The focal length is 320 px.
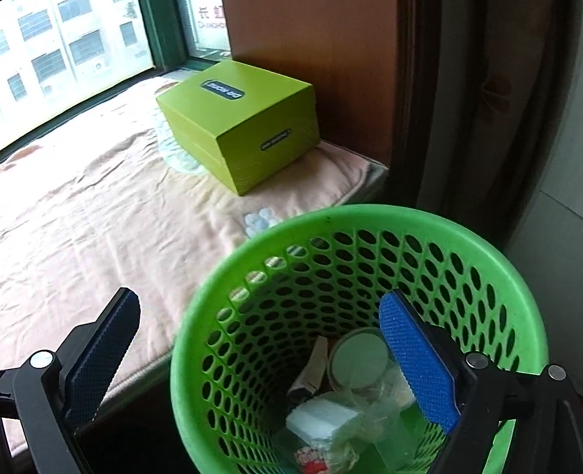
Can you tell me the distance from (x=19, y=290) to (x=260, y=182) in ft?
1.130

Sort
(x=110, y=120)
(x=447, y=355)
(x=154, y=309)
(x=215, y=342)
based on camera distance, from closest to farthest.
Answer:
(x=447, y=355) → (x=215, y=342) → (x=154, y=309) → (x=110, y=120)

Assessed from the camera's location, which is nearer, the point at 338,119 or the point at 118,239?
the point at 118,239

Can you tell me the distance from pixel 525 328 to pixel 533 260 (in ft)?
1.516

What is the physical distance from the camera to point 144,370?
23.7 centimetres

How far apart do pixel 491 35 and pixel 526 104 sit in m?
0.143

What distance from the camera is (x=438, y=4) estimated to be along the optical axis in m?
0.269

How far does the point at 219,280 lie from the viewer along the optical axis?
0.256 m

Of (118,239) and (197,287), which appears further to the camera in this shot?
(118,239)

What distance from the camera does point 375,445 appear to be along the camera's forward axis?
302 mm

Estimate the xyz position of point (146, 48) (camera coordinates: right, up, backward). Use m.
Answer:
(-0.415, 0.544, -0.754)

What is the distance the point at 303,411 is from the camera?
11.76 inches

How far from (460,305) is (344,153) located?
0.239 m

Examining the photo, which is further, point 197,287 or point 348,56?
point 348,56

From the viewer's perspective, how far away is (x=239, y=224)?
0.345 m

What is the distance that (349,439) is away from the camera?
279mm

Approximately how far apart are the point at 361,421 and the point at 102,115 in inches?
30.41

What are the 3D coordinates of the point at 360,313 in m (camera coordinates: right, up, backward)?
(0.082, -0.092, -0.374)

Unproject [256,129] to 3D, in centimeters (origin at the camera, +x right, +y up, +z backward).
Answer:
(-3.7, 11.7, -33.9)

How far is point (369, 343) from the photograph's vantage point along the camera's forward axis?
1.236 feet

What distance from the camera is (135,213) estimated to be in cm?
37.6

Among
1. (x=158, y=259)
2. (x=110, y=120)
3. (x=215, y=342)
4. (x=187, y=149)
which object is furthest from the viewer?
(x=110, y=120)

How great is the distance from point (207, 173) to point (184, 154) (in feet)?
0.254
